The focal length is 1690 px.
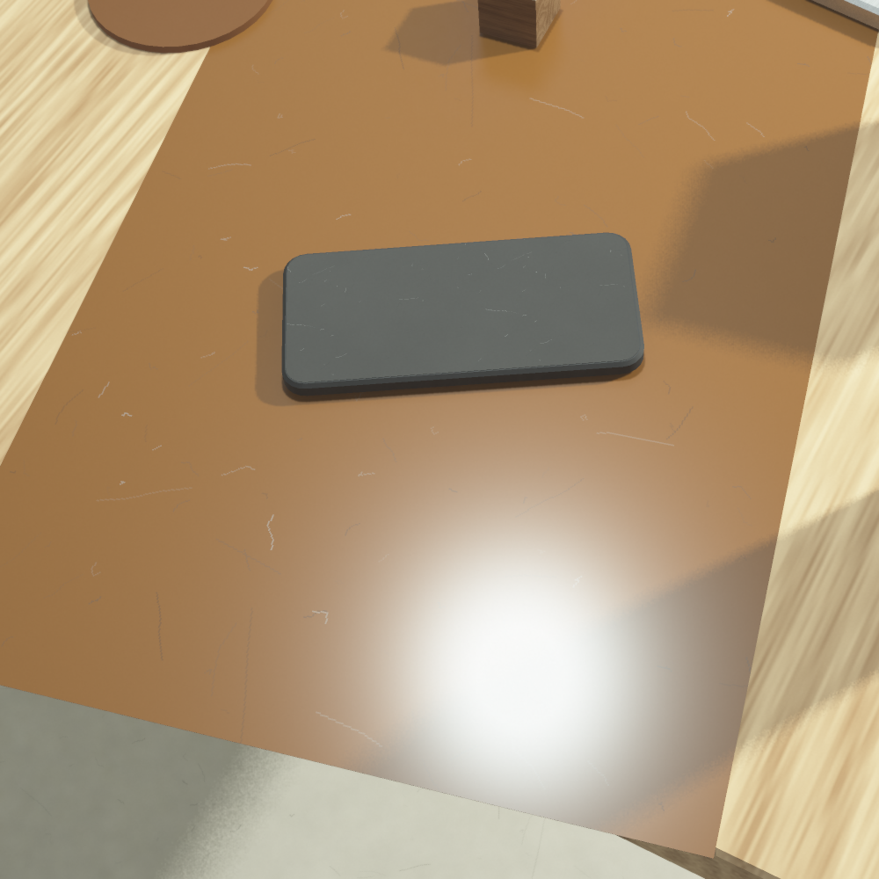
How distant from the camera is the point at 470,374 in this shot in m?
0.690

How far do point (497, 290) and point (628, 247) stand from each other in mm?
61

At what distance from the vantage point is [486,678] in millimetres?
621

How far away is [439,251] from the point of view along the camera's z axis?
0.727m

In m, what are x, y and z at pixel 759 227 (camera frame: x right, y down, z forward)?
(0.139, -0.092, 0.734)

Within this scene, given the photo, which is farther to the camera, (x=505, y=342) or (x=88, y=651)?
(x=505, y=342)

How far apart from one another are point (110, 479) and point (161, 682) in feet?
0.313

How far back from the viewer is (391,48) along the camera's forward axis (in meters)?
0.811

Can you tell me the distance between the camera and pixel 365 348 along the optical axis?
0.700 metres

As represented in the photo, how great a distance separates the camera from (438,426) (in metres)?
0.686

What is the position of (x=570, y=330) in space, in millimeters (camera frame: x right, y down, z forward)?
(54, -45, 699)

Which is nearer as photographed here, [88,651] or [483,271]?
[88,651]

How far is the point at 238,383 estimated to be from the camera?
70.4cm

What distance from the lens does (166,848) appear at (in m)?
1.469

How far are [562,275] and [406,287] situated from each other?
0.217ft

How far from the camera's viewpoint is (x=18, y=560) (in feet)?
2.174

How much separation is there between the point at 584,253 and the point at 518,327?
0.048 metres

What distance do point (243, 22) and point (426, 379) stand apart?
0.782ft

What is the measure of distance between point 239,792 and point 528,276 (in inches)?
35.14

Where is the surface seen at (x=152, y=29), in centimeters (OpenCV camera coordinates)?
(-14.0, -19.9, 82.3)
